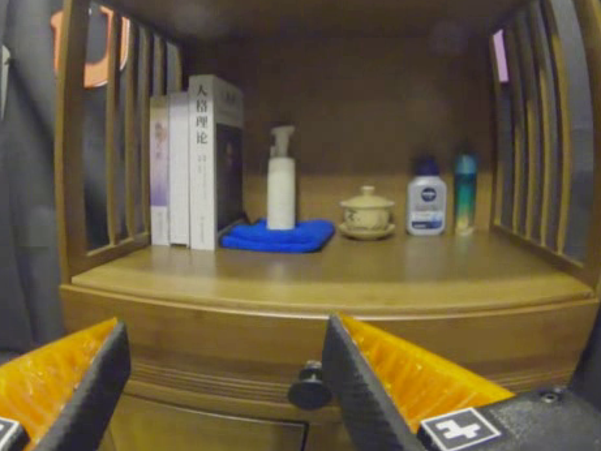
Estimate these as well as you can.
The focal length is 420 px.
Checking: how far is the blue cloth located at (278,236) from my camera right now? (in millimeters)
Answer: 567 mm
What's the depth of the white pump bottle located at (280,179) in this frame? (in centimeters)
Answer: 63.5 cm
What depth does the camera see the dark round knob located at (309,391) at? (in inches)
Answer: 12.9 in
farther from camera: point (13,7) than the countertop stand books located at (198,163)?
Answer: yes
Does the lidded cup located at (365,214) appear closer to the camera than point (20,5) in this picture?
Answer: yes
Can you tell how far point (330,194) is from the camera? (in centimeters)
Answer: 68.6 cm
